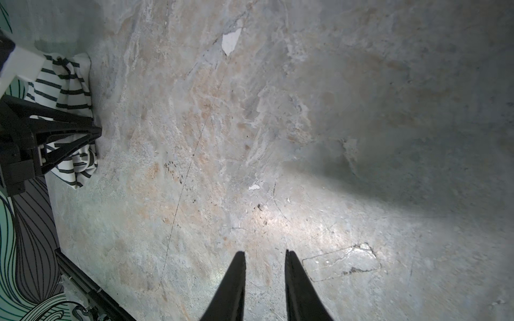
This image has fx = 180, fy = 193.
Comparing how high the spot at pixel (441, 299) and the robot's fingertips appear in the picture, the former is lower.
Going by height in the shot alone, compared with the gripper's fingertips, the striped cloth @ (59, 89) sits higher.
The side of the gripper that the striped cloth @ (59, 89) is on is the left.
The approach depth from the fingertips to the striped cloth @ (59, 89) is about 197 millimetres.
